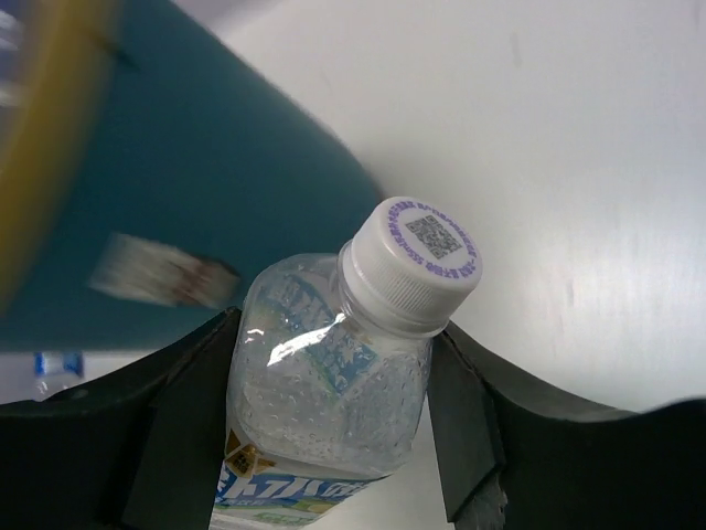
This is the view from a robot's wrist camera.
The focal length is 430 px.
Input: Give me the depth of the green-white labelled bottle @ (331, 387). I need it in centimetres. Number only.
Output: 11.0
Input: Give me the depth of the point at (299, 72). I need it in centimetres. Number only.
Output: 53.4
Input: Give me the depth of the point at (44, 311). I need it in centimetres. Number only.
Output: 17.5
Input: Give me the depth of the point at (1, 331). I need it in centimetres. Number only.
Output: 17.0
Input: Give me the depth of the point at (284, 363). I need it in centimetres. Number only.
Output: 11.2
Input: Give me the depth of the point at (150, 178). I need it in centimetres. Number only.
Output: 18.5
